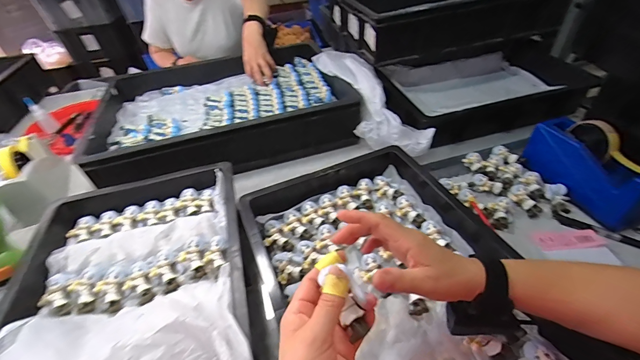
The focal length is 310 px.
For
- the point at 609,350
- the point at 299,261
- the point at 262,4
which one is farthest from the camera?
the point at 262,4

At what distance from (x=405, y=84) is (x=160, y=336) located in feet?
2.43

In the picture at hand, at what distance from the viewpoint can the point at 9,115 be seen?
871 millimetres

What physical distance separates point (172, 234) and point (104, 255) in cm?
10.1

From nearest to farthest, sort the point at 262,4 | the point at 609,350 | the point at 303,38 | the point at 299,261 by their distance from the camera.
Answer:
the point at 609,350 < the point at 299,261 < the point at 262,4 < the point at 303,38

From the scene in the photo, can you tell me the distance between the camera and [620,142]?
0.43 metres

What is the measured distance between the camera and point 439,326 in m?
0.38

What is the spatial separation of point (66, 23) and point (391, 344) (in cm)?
251.1

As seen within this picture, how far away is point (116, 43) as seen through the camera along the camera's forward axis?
1.96 metres

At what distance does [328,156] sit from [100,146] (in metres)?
0.49

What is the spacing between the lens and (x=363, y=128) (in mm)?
651

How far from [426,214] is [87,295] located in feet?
1.72

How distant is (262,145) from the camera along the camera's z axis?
678 mm

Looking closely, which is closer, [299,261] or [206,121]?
[299,261]

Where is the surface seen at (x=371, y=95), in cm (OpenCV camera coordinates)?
(10.9, -17.9, 64.8)

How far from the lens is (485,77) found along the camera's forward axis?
2.346 ft

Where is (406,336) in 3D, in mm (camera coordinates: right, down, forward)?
(107, 193, 378)

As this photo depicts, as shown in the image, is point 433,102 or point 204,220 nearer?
point 204,220

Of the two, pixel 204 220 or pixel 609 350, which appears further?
pixel 204 220

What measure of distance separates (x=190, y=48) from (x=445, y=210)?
1086mm

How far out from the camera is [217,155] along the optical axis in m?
0.67

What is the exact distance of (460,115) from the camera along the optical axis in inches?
23.49

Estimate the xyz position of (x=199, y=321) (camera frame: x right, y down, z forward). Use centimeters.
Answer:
(-13.1, 15.3, 33.3)
